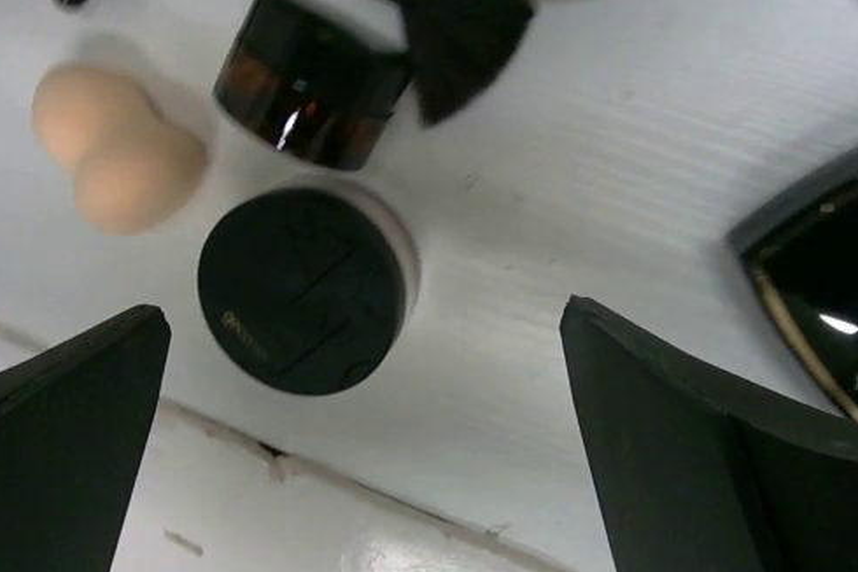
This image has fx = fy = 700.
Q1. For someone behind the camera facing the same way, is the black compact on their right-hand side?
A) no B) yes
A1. A

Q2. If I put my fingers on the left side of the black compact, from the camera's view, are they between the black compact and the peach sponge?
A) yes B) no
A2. A

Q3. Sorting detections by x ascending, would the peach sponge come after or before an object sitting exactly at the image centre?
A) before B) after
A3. A

